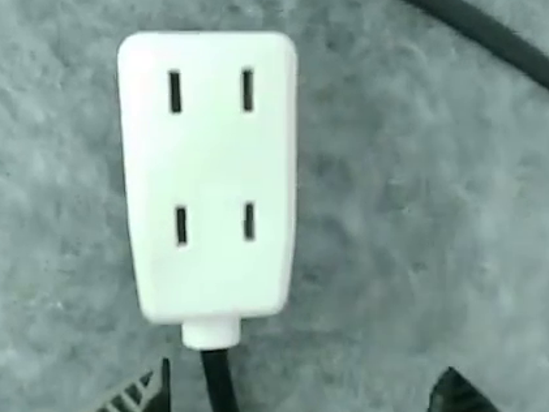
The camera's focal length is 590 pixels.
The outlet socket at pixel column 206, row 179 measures 3.0 cm across.
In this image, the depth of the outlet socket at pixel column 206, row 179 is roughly 10.3 cm.
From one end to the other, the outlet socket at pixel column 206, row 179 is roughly 5.8 cm.
